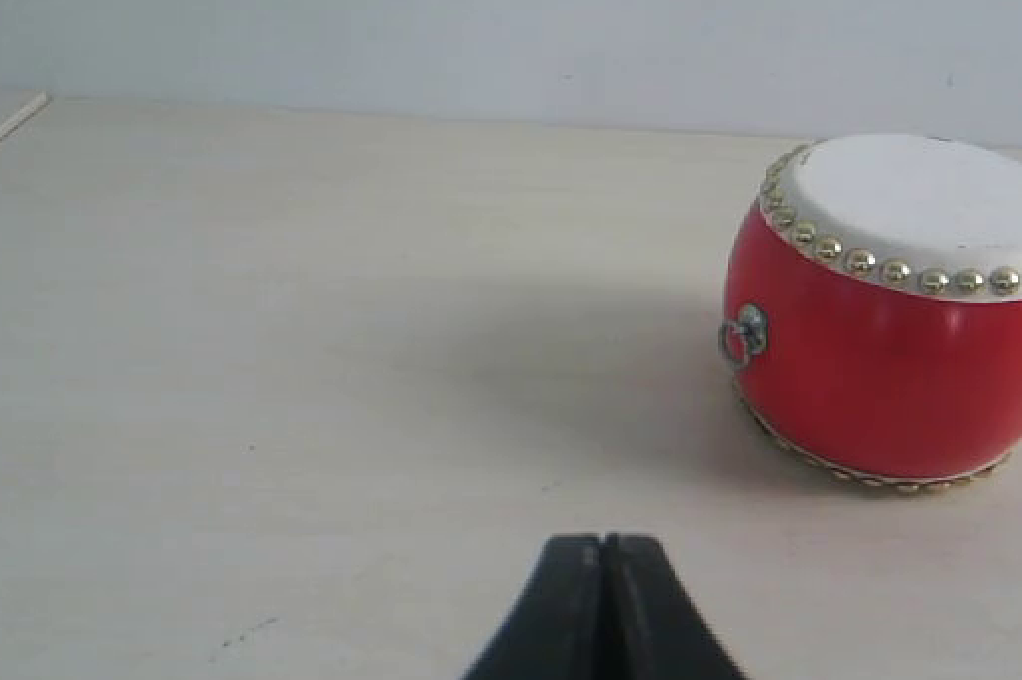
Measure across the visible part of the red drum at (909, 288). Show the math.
Actual size ≈ 14.6 cm
Edges: (861, 481), (946, 141)
Apparent size = √((946 − 861)² + (481 − 141)²) = 350 px
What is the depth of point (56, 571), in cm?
34.2
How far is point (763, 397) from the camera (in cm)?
39.1
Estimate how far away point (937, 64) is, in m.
0.663
